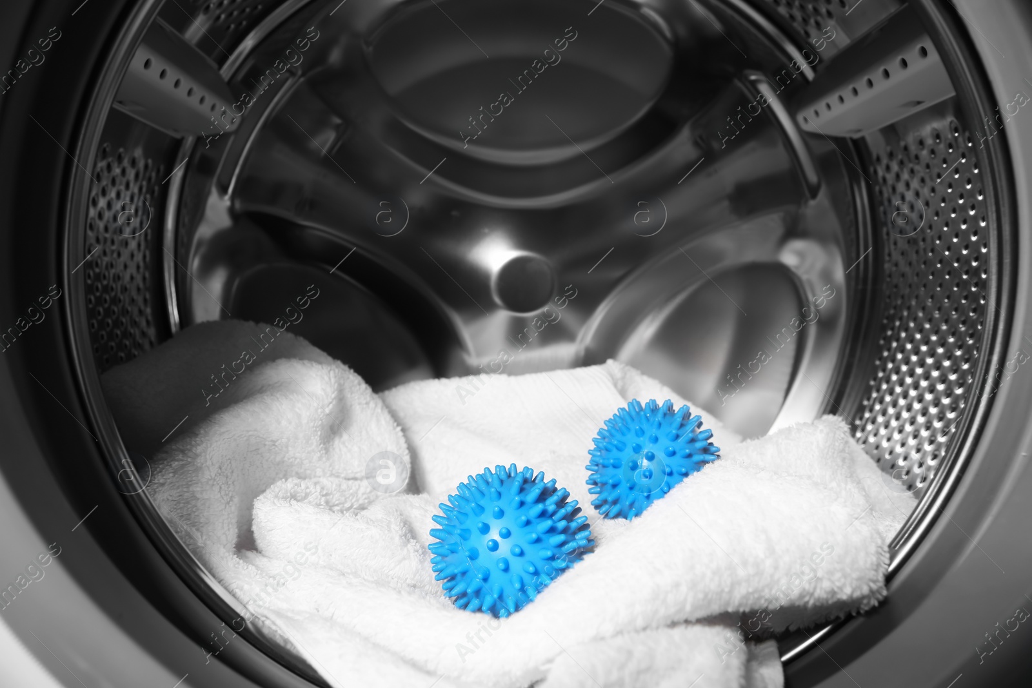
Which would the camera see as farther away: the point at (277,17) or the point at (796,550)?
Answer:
the point at (277,17)
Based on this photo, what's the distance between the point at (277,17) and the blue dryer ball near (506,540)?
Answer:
32.5 centimeters
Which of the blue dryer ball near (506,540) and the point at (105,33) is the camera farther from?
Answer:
the blue dryer ball near (506,540)
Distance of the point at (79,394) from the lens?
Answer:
37.7 centimeters
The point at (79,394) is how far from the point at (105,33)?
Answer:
12.7 centimeters
